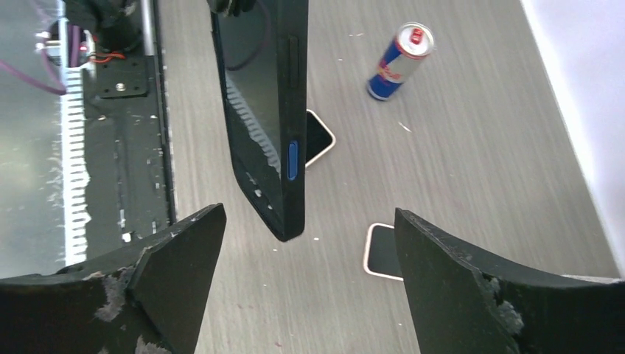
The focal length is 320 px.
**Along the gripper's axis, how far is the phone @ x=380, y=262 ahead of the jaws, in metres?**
about 0.121 m

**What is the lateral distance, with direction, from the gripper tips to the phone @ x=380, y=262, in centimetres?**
right 10.1 cm

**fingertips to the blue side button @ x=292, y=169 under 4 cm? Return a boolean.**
true

